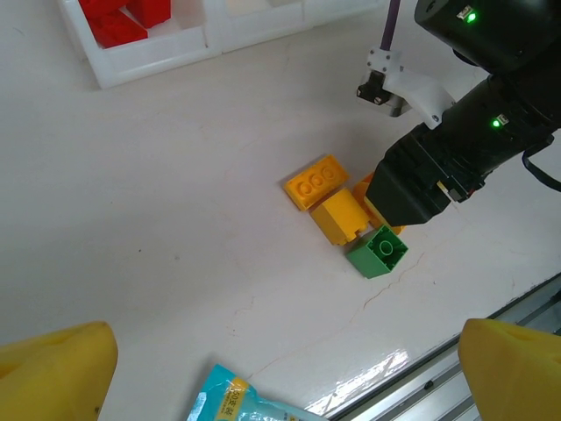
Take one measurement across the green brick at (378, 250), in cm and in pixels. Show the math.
Actual size: about 4.6 cm
Endpoints: (359, 271), (394, 235)
Size in pixels = sqrt((394 - 359)^2 + (271 - 235)^2) = 50 px
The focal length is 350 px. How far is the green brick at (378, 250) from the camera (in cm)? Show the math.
Depth = focal length * actual size / size in pixels = 350 * 4.6 / 50 = 32.2 cm
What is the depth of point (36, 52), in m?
0.311
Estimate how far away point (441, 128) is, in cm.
24.7
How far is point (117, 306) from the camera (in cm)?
26.2
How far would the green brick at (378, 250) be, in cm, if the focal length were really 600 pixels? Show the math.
Depth = focal length * actual size / size in pixels = 600 * 4.6 / 50 = 55.2 cm
